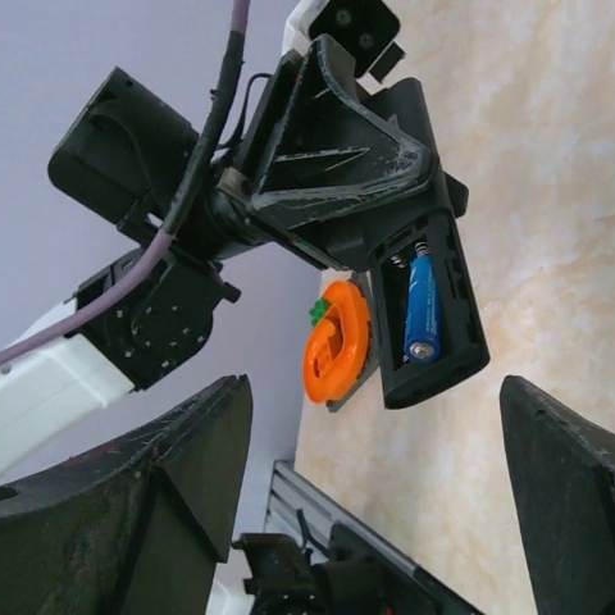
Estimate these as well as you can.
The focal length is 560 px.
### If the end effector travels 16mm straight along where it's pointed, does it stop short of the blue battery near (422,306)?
yes

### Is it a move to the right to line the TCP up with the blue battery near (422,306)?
yes

